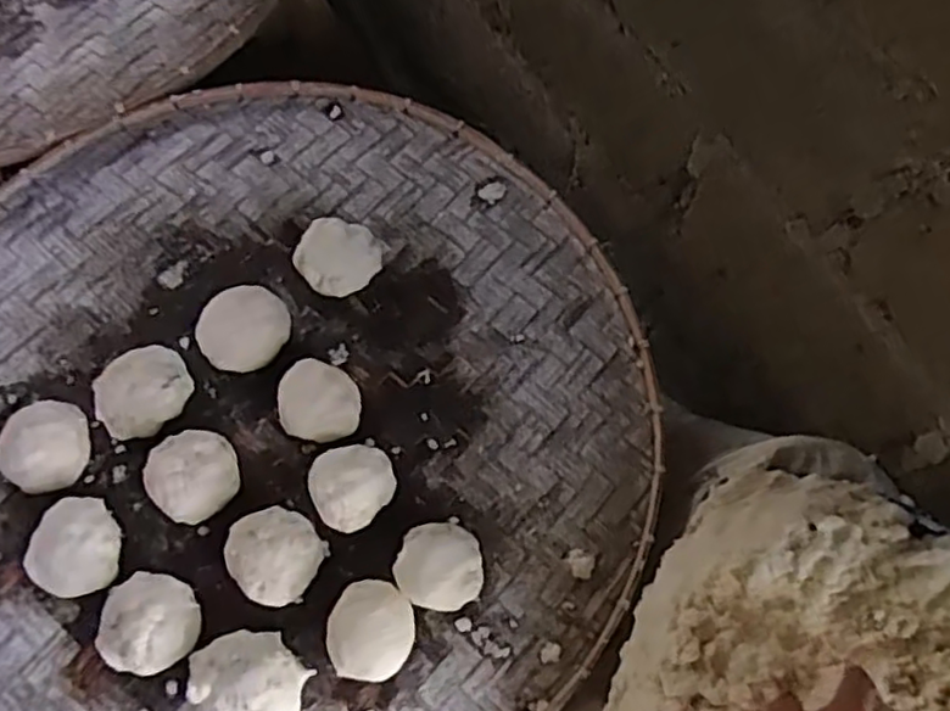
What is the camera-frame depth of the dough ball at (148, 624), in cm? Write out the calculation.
Opposite edges: (99, 623), (202, 623)
Real size across the view ≈ 8.5 cm
Size in the image = 202 - 99 = 103 px
Focal length ≈ 800 px
Distance from the camera = focal length × real size / size in the image = 800 × 8.5 / 103 = 66.0 cm
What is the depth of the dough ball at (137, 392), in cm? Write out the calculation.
Opposite edges: (98, 420), (180, 355)
Real size across the view ≈ 9.7 cm
Size in the image = √((180 - 98)² + (420 - 355)²) = 105 px
Distance from the camera = focal length × real size / size in the image = 800 × 9.7 / 105 = 73.9 cm
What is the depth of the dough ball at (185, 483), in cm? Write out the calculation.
Opposite edges: (142, 478), (241, 479)
Real size across the view ≈ 8.7 cm
Size in the image = √((241 - 142)² + (479 - 478)²) = 99 px
Distance from the camera = focal length × real size / size in the image = 800 × 8.7 / 99 = 70.3 cm
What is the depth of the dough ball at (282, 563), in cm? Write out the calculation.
Opposite edges: (223, 554), (329, 554)
Real size across the view ≈ 9.0 cm
Size in the image = 329 - 223 = 106 px
Distance from the camera = focal length × real size / size in the image = 800 × 9.0 / 106 = 67.9 cm
